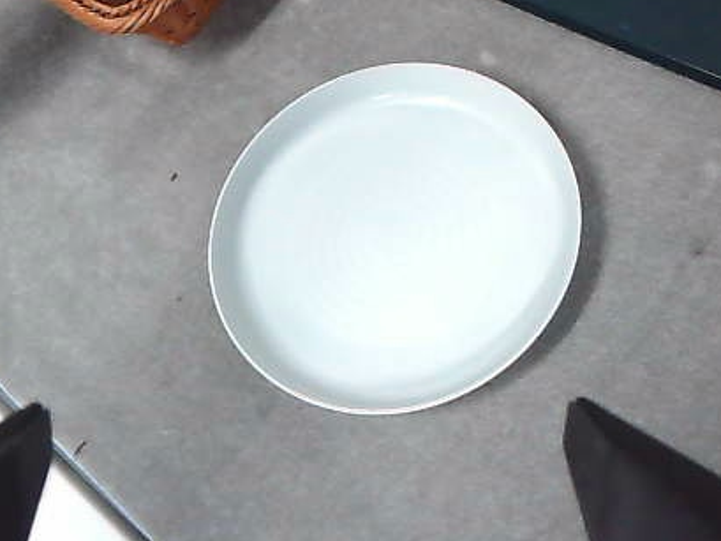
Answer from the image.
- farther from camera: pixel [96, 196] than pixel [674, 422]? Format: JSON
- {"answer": true}
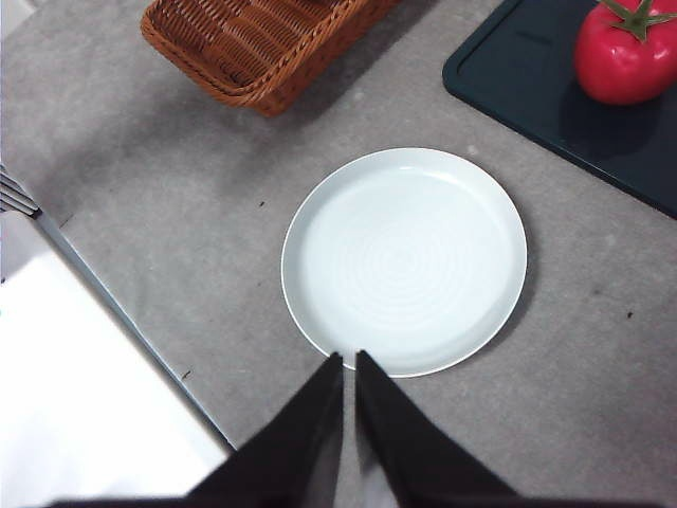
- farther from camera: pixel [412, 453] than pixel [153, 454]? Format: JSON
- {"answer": false}
